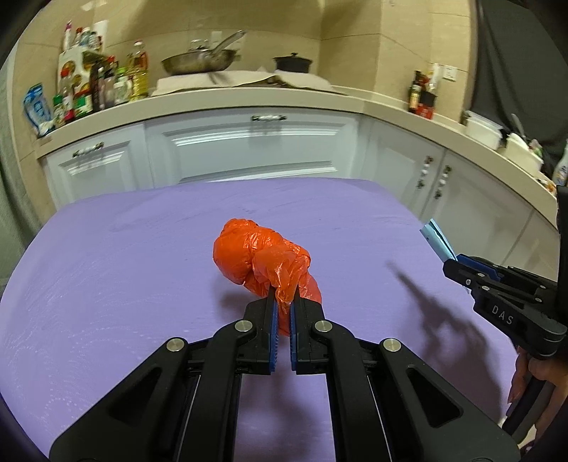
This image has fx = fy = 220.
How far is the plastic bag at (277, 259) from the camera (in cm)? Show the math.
Real span: about 4.4 cm
Opposite edges: (247, 288), (294, 243)
Span in the image = sqrt((294 - 247)^2 + (288 - 243)^2) = 65 px
Depth = focal length * real span / span in the image = 220 * 4.4 / 65 = 14.9 cm
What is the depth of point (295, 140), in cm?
74.4
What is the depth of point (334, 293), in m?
0.221
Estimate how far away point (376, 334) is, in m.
0.182
